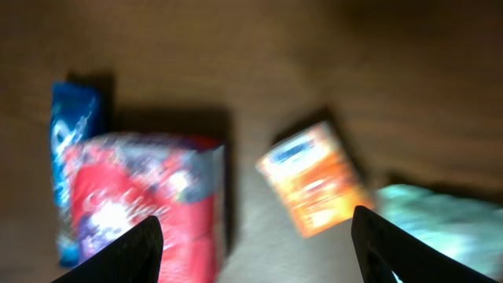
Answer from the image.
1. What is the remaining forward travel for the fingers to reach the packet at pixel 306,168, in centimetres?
8.6 cm
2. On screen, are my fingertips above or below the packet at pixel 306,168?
below
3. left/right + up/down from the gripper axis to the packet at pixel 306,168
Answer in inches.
right by 1.6 in, then down by 0.9 in
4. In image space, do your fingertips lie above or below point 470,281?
above
